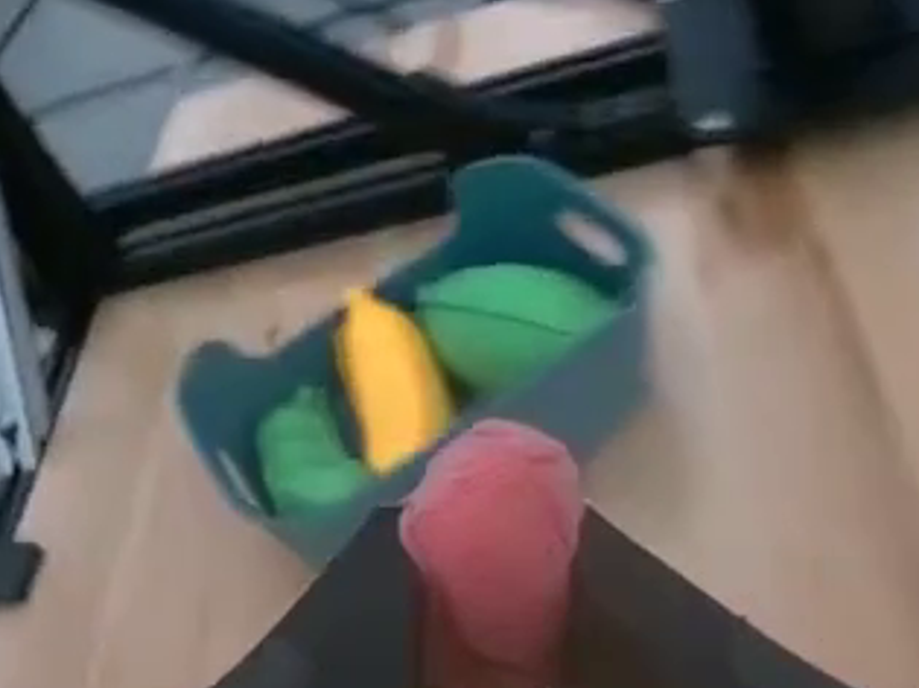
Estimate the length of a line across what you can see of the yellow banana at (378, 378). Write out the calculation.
Real size ≈ 3.6 cm
Edge pixels: (341, 389), (439, 362)
Size in pixels = √((439 − 341)² + (389 − 362)²) = 102 px
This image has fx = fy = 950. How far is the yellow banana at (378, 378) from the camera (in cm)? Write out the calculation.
Distance = focal length × real size ÷ size in pixels = 950 × 3.6 ÷ 102 = 33.5 cm
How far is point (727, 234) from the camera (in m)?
0.369
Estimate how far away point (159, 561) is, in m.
0.361
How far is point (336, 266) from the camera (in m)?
0.442
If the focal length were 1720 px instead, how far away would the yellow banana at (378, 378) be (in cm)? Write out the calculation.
Distance = focal length × real size ÷ size in pixels = 1720 × 3.6 ÷ 102 = 60.7 cm
